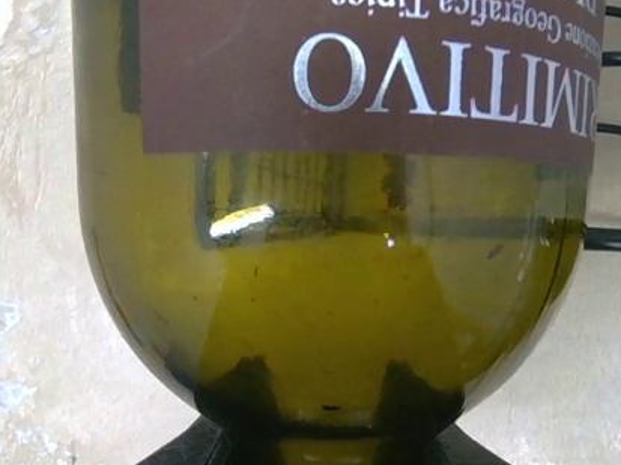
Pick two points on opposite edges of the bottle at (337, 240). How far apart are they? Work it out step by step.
Actual span: about 7.4 cm
Opposite edges: (86, 240), (581, 240)
Span in pixels = 581 - 86 = 495 px
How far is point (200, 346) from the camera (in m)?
0.089
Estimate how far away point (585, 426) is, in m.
0.272
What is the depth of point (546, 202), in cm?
9.2
